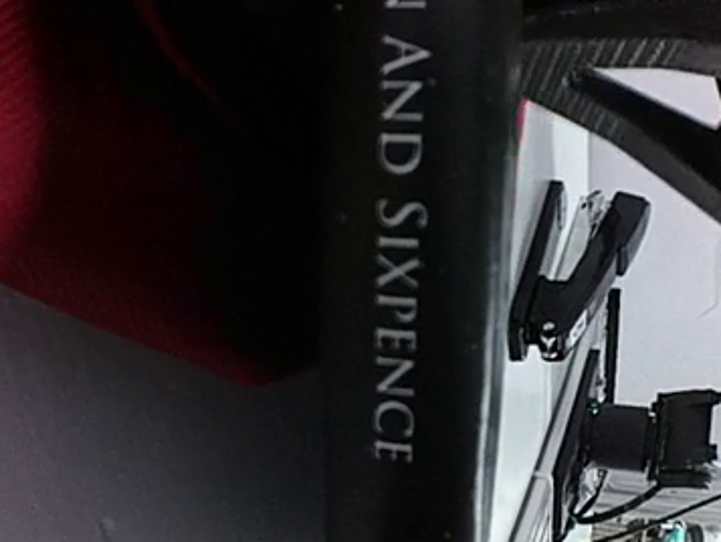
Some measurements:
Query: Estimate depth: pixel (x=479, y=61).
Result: About 5.1 centimetres.
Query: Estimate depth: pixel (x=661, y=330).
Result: About 71.7 centimetres.
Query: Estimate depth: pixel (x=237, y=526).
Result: About 15.0 centimetres.
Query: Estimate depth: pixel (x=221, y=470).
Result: About 14.4 centimetres.
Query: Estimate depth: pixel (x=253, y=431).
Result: About 15.5 centimetres.
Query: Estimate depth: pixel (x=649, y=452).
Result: About 55.5 centimetres.
